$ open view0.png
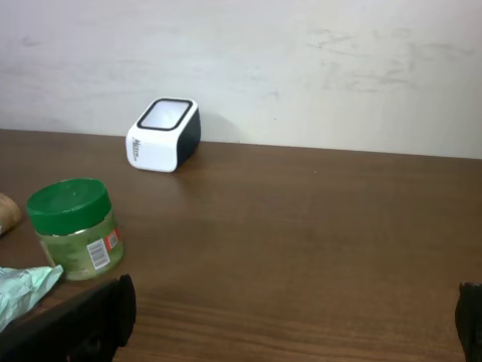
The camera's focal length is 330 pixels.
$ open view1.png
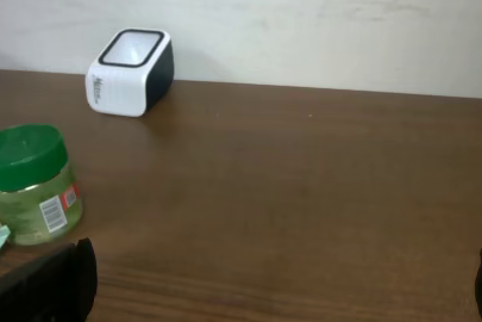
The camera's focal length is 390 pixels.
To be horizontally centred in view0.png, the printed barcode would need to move right.
